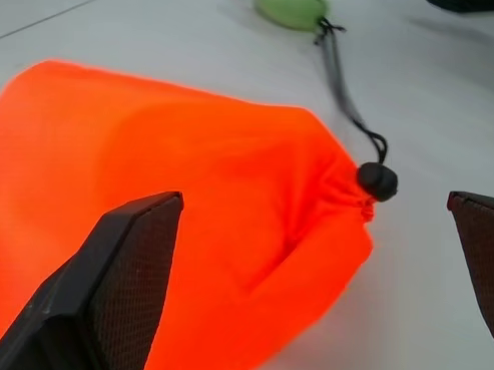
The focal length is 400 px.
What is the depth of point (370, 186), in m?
0.152
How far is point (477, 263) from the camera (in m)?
0.090
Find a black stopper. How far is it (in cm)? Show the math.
Location: (378, 180)
Endpoints: (361, 167), (395, 193)
Size in pixels = √((395 − 361)² + (193 − 167)²) = 43 px
Actual size ≈ 1.7 cm
Distance from the camera = focal length × actual size / size in pixels = 400 × 1.7 / 43 = 15.8 cm
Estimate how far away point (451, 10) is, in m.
0.302
